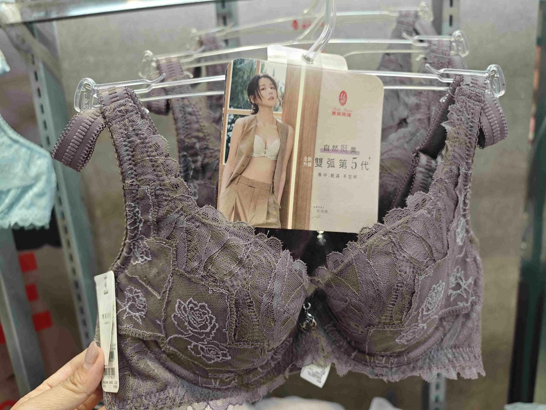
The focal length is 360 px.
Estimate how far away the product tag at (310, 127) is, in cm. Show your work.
Endpoints: (299, 49), (299, 230)
Actual size: about 13.5 cm
Size in pixels = 230 - 49 = 181 px
Distance from the camera = focal length * actual size / size in pixels = 360 * 13.5 / 181 = 26.9 cm
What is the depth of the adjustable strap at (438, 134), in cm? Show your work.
Endpoints: (473, 77), (402, 207)
Actual size: about 11.6 cm
Size in pixels = sqrt((473 - 402)^2 + (207 - 77)^2) = 148 px
Distance from the camera = focal length * actual size / size in pixels = 360 * 11.6 / 148 = 28.2 cm
